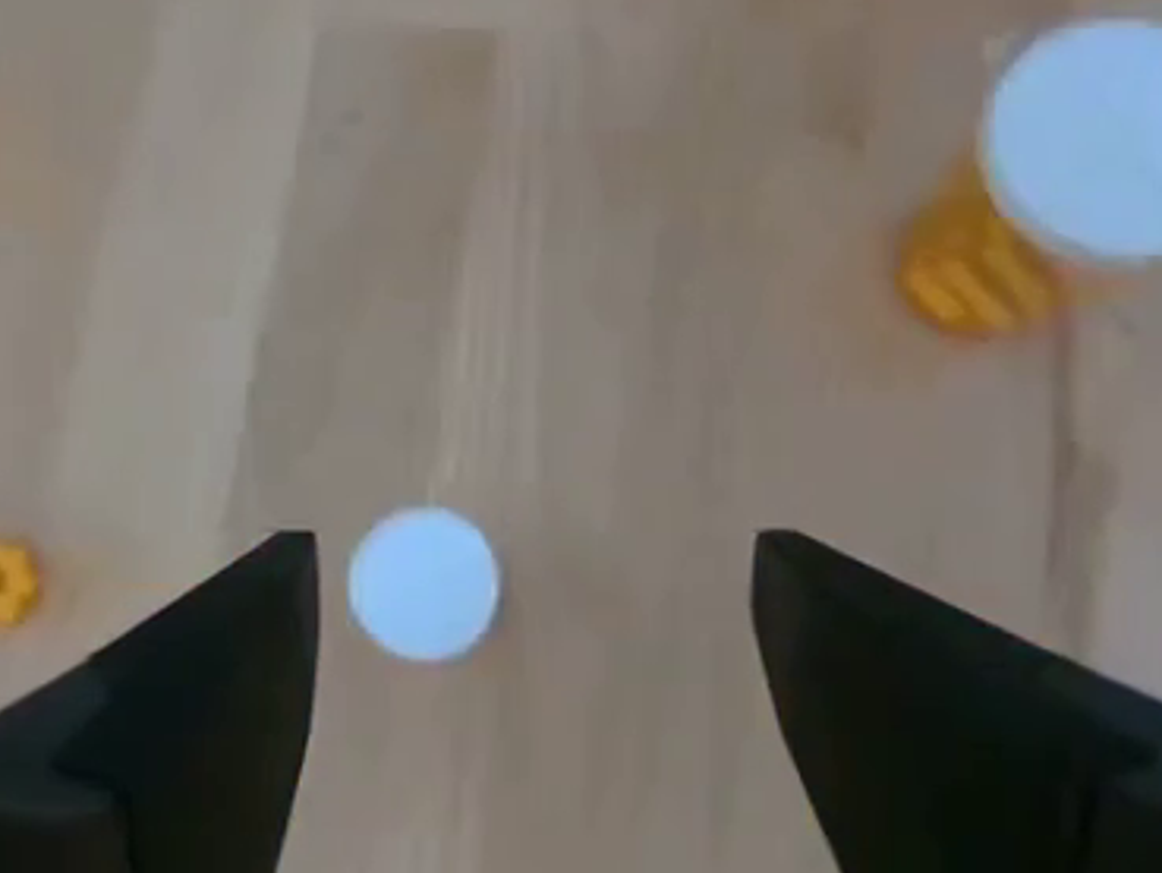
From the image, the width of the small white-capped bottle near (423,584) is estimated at 1 in.
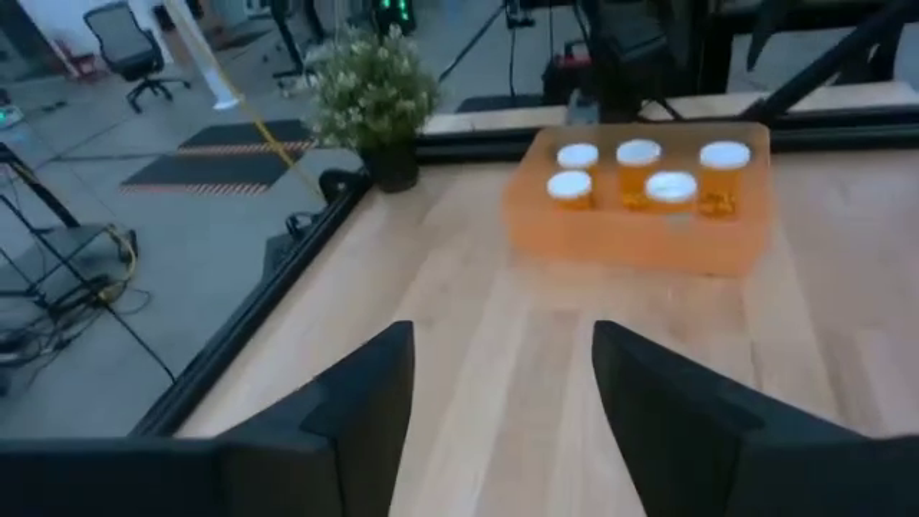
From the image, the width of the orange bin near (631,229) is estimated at 10 in.
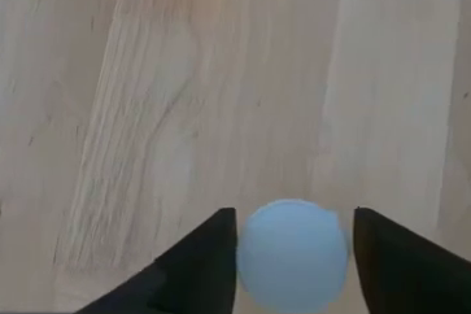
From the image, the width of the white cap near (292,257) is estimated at 1 in.
